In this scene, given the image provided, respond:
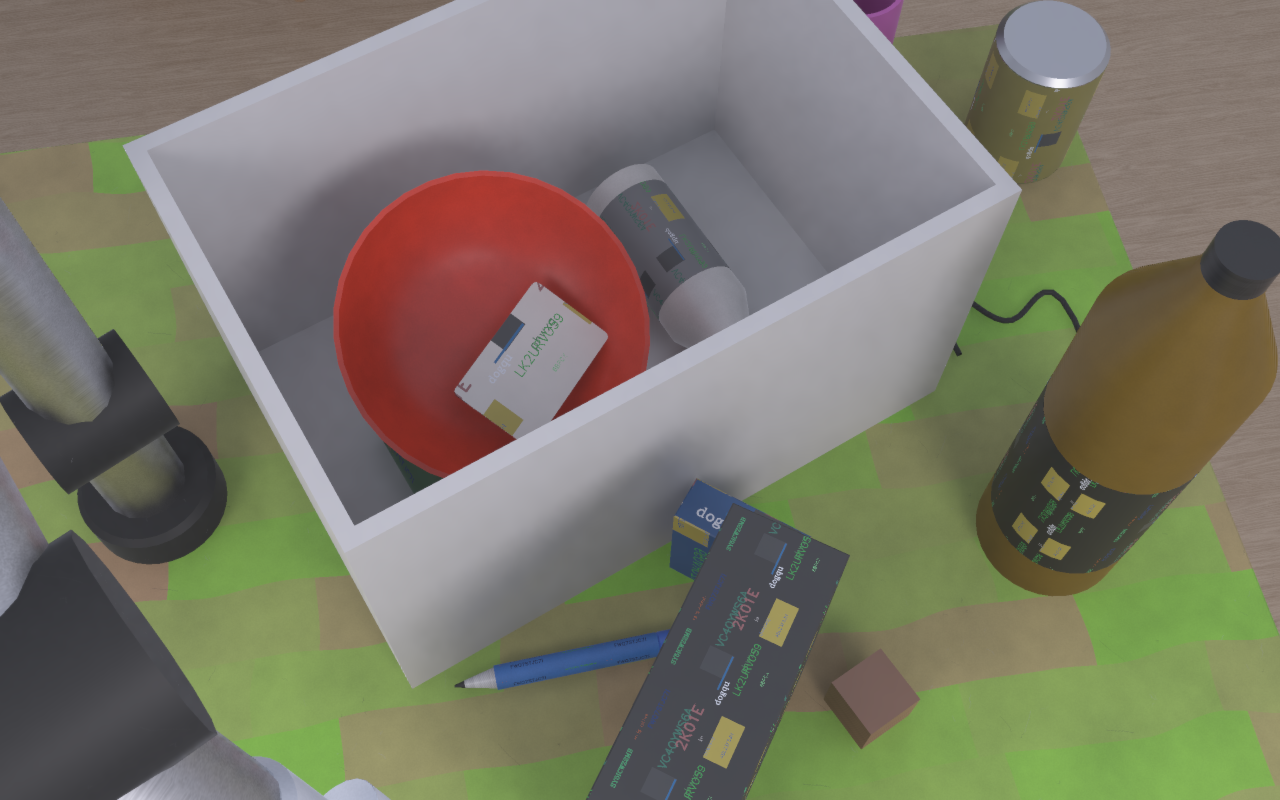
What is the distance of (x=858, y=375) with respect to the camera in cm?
79.1

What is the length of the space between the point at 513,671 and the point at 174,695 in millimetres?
484

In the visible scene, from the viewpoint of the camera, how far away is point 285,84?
0.727 m

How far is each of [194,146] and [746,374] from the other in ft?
1.024

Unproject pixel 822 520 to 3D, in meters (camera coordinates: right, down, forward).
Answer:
(0.113, 0.075, 0.854)

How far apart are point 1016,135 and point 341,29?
1.504 metres

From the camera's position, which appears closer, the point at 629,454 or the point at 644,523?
the point at 629,454

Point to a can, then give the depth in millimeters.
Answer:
[1037,86], 880 millimeters

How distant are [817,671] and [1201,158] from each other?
1563 millimetres

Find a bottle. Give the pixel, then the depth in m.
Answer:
(1134, 412), 0.634 m

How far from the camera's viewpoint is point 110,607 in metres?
0.314

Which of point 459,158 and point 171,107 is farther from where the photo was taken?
point 171,107

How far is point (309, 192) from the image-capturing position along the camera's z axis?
80.1 centimetres

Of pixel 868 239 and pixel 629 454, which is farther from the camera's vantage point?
pixel 868 239

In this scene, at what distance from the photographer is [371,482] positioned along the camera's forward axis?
859mm

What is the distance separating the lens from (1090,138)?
2.095 meters

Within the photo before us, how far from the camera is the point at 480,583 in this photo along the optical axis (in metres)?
0.727

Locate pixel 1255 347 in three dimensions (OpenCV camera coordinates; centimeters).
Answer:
(27.1, -2.3, 60.8)

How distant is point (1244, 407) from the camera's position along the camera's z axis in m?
0.626
